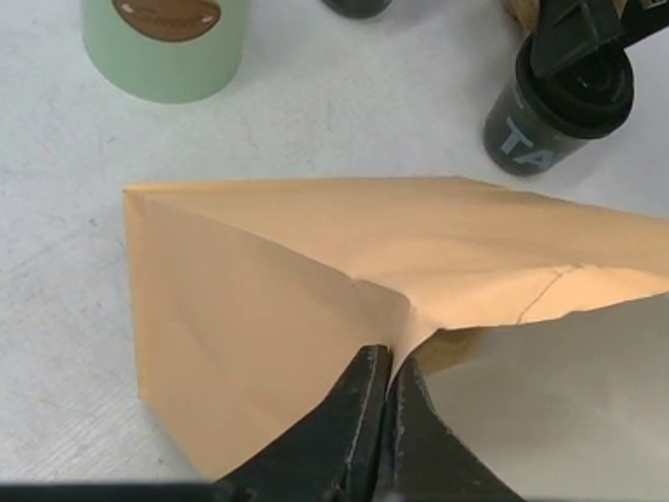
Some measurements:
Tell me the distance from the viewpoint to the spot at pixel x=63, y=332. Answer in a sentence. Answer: The spot at pixel x=63, y=332 has a depth from the camera of 41.0 cm.
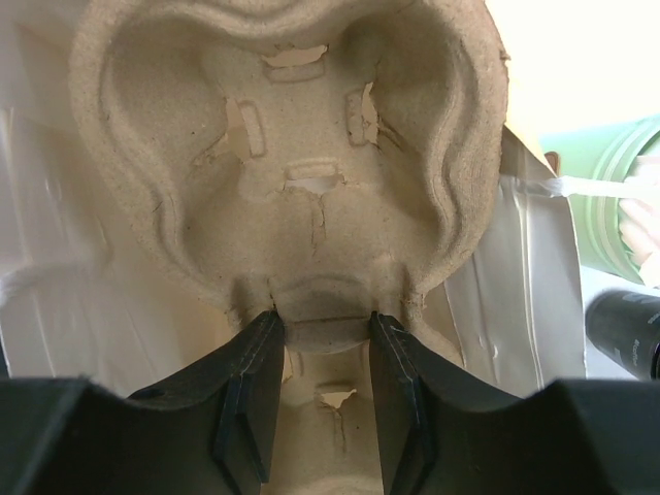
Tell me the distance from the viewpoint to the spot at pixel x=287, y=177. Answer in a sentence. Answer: The spot at pixel x=287, y=177 has a depth from the camera of 14.5 cm.
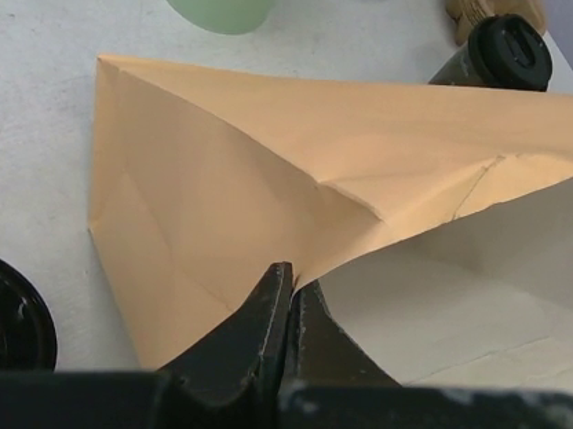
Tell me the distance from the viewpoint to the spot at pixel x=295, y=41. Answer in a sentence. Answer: The spot at pixel x=295, y=41 has a depth from the camera of 49.6 cm.
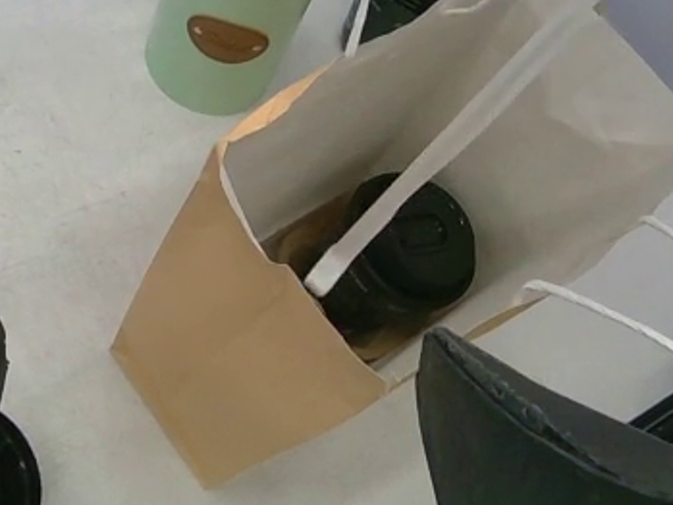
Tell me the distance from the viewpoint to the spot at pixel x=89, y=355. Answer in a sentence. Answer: The spot at pixel x=89, y=355 has a depth from the camera of 47.9 cm.
